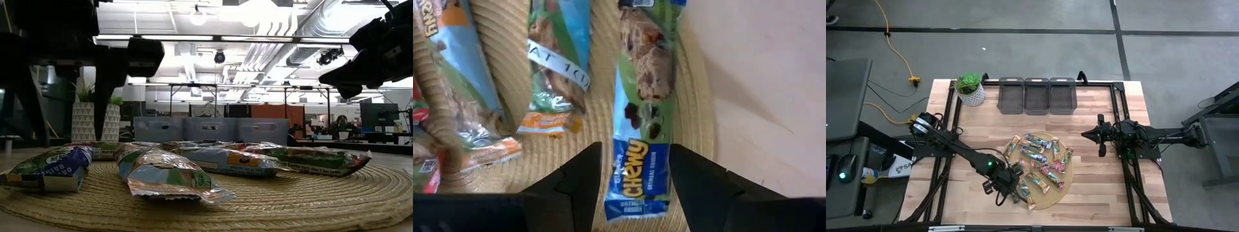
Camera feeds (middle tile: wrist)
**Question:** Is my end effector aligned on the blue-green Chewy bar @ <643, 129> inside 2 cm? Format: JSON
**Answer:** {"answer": true}

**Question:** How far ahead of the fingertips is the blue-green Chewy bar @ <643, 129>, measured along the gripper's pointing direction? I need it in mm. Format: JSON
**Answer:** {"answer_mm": 13}

